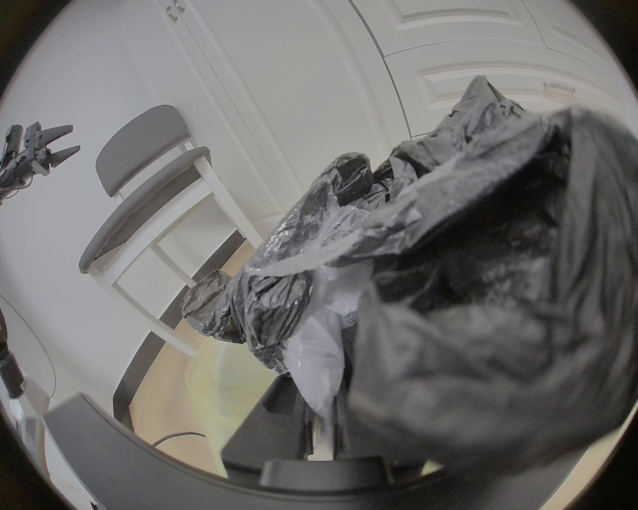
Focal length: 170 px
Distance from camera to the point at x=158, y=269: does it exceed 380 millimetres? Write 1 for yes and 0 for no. 1
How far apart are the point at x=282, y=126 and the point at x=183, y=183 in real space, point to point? 295 millimetres
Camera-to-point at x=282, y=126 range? 400 millimetres
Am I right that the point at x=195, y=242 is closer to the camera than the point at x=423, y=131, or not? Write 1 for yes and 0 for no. 0
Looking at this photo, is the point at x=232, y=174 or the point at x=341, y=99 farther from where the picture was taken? the point at x=232, y=174
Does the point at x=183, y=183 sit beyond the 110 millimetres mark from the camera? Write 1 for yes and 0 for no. 1
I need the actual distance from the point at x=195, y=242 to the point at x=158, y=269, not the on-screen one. 241 millimetres
